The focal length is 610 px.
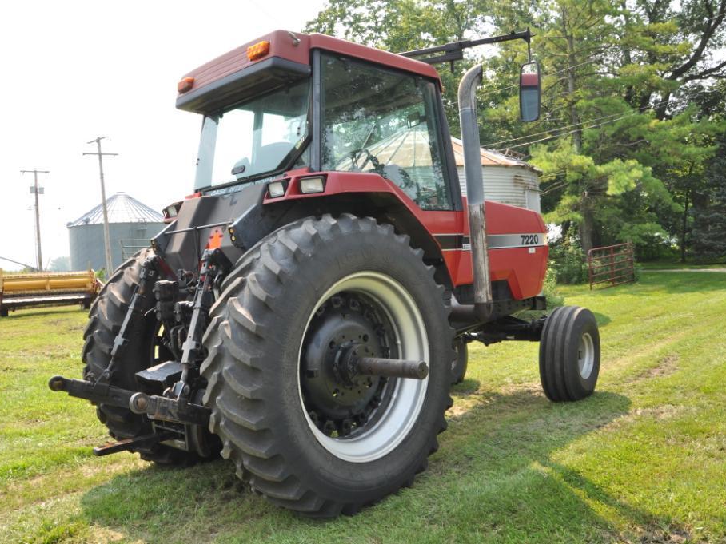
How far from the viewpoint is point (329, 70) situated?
394 centimetres

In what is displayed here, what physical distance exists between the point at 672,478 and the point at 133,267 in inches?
146

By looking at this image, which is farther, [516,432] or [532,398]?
[532,398]

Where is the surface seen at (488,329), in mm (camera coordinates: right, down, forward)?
(1231, 566, 6016)

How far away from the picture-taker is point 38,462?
14.1 ft

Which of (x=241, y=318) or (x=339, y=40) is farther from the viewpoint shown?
(x=339, y=40)

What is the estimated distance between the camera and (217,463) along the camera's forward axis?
4.21 meters

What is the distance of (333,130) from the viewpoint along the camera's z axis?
396 centimetres

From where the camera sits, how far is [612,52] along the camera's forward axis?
27339 millimetres

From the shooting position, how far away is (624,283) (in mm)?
21533

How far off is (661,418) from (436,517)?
8.42 ft

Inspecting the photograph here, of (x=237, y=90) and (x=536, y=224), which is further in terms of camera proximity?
(x=536, y=224)

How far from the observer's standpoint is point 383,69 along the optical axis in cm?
434

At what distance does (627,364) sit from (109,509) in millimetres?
5812

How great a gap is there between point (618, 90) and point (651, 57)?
14.4 feet

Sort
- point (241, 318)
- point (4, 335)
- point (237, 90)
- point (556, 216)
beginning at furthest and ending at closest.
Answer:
point (556, 216) > point (4, 335) > point (237, 90) > point (241, 318)

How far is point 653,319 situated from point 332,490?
393 inches

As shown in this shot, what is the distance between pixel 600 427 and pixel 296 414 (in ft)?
9.01

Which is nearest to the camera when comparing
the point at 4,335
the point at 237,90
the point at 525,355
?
the point at 237,90

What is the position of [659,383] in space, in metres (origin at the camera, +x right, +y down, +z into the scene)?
(2.90, 1.09, 5.99)

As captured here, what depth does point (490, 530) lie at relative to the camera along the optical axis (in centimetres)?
296

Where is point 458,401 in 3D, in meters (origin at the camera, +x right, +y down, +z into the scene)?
(0.91, 1.24, 5.86)

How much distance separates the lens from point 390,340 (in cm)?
381
